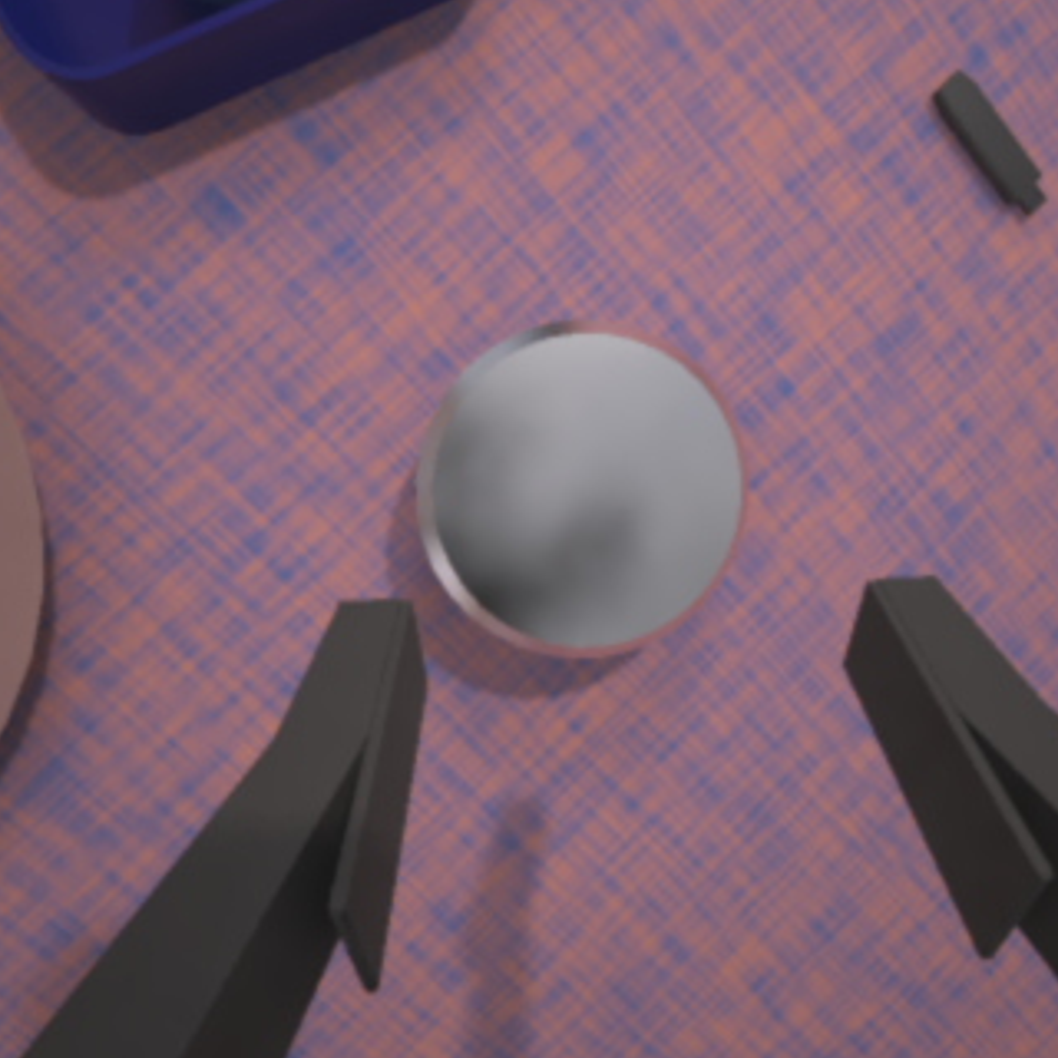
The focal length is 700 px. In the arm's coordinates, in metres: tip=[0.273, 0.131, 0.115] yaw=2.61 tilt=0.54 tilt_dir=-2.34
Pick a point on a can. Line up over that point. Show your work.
Can: pixel (583, 487)
Spot straight below the gripper: (554, 546)
Gap right in the image ≈ 0.008 m
Gap up in the image ≈ 0.014 m
Image right, in the arm's axes = (cos(yaw), sin(yaw)) = (cos(2.61), sin(2.61)) = (-0.862, 0.507)
Image up, in the arm's axes = (-sin(yaw), cos(yaw)) = (-0.507, -0.862)
Move = gap right * image right + gap up * image up = 0.008 * (-0.862, 0.507) + 0.014 * (-0.507, -0.862) = (-0.014, -0.008) m
Target = tip + move = (0.273, 0.131) + (-0.014, -0.008) = (0.259, 0.123) m
Distance to move = sqrt((-0.014)^2 + (-0.008)^2) = 0.016 m
Lined up before the move (within 0.02 m)? 0.016 < 0.02, so yes
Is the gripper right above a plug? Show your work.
Plug: pixel (990, 143)
Spot straight below the gripper: (554, 546)
Gap right in the image ≈ 0.142 m
Gap up in the image ≈ 0.111 m
Image right, in the arm's axes = (cos(yaw), sin(yaw)) = (cos(2.61), sin(2.61)) = (-0.862, 0.507)
Image up, in the arm's axes = (-sin(yaw), cos(yaw)) = (-0.507, -0.862)
Move = gap right * image right + gap up * image up = 0.142 * (-0.862, 0.507) + 0.111 * (-0.507, -0.862) = (-0.179, -0.024) m
Target = tip + move = (0.273, 0.131) + (-0.179, -0.024) = (0.094, 0.107) m
Distance to move = sqrt((-0.179)^2 + (-0.024)^2) = 0.181 m
Lined up (within 0.02 m)? 0.181 >= 0.02, so no
